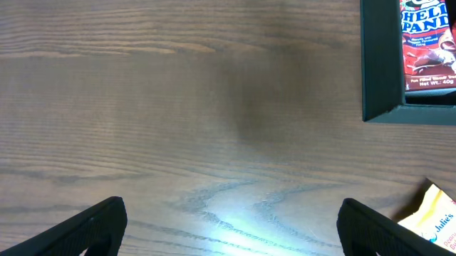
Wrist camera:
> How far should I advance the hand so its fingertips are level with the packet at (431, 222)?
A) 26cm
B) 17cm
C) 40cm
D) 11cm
D
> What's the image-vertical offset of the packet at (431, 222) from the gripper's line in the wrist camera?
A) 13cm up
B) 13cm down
B
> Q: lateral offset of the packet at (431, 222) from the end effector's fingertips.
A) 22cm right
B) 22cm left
A
